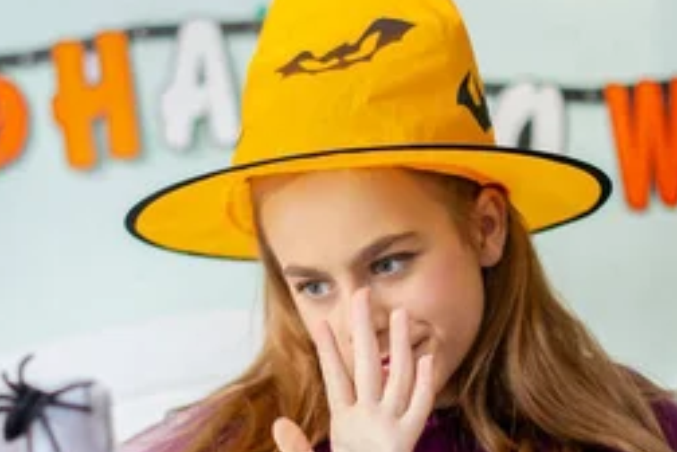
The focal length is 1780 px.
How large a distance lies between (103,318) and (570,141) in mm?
984

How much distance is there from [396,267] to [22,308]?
188 cm

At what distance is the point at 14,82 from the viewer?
3.55m

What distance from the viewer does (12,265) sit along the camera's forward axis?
3.54 m

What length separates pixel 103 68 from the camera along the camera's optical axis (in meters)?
3.54

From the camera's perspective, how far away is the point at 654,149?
137 inches

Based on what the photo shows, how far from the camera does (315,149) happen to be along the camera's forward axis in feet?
5.83

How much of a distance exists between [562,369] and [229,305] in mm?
1675

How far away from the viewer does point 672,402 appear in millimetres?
2005

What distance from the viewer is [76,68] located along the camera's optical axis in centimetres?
354

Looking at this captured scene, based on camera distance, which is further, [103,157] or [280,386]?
[103,157]

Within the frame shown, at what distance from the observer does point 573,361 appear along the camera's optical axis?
75.8 inches

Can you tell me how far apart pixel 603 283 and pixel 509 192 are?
157cm

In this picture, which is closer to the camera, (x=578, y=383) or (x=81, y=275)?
(x=578, y=383)

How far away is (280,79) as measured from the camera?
1828 mm

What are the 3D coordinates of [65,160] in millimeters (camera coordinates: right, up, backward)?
(-539, 130, -3539)

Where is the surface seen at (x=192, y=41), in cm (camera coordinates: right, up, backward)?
(-29, 36, -353)

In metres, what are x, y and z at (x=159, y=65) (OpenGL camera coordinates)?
(-0.35, 0.32, -3.54)

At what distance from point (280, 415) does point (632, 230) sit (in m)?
1.61

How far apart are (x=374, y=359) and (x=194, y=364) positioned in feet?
6.60
